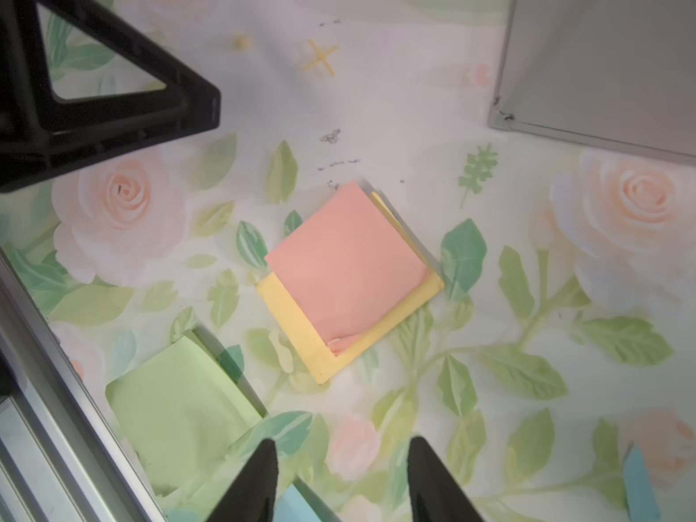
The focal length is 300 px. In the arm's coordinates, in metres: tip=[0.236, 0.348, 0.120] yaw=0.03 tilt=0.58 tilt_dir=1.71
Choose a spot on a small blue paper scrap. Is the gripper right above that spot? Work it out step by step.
Small blue paper scrap: at (644, 513)
Where the gripper would land: (356, 378)
Error right in the picture: about 0.179 m
Error up in the picture: about -0.073 m
Picture right, in the arm's axes = (cos(yaw), sin(yaw)) = (cos(0.03), sin(0.03)) = (1.000, 0.030)
Picture up, in the arm's axes = (-sin(yaw), cos(yaw)) = (-0.030, 1.000)
Move = error right * picture right + error up * picture up = 0.179 * (1.000, 0.030) + (-0.073) * (-0.030, 1.000) = (0.181, -0.068) m
Target = tip + move = (0.236, 0.348) + (0.181, -0.068) = (0.417, 0.280) m
Length of the move = sqrt(0.181^2 + (-0.068)^2) = 0.193 m
Lined up (within 0.02 m)? 0.193 >= 0.02, so no
